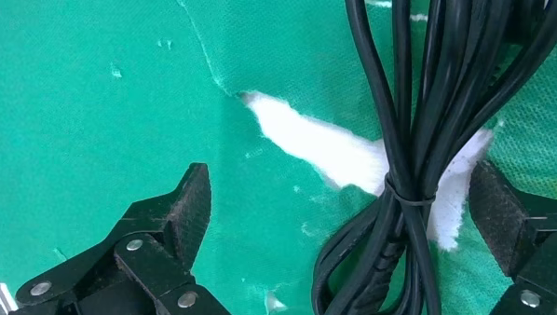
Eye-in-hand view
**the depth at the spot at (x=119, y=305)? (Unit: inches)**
approx. 4.2 inches

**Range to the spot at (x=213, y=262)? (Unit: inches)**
approx. 9.4 inches

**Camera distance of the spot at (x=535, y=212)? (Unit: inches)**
approx. 4.5 inches

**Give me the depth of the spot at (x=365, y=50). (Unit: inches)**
approx. 5.0 inches

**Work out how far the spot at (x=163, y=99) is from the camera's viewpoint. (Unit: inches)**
approx. 8.2 inches

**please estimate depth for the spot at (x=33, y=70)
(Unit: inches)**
approx. 9.6 inches

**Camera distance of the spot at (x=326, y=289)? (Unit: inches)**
approx. 7.5 inches

